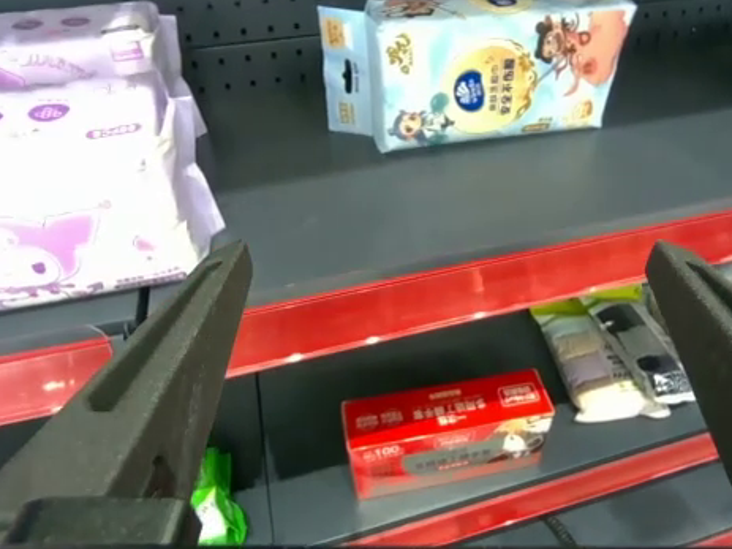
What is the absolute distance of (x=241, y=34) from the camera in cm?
50.3

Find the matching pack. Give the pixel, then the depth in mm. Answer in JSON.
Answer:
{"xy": [478, 65], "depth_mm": 393}

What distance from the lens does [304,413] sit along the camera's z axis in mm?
753

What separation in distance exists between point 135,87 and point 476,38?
0.778ft

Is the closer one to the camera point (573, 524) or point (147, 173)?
point (147, 173)

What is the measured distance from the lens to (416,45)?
0.377m

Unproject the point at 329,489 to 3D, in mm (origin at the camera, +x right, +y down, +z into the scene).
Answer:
(-46, 274, 661)

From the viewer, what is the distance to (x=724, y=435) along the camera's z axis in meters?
0.091

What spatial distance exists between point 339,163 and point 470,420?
323 mm

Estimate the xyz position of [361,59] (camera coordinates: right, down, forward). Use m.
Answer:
(-0.004, -0.172, 0.415)

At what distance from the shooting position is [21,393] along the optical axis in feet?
1.052

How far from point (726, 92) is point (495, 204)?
0.329m

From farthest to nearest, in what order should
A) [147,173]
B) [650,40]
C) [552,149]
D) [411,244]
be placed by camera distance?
1. [650,40]
2. [552,149]
3. [411,244]
4. [147,173]

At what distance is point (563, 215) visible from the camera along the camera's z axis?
35.5cm

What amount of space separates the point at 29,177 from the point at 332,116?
0.254 metres

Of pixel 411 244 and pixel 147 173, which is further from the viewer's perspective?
pixel 411 244

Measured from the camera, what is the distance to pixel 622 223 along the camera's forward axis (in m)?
0.345

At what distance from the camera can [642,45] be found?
58.1cm
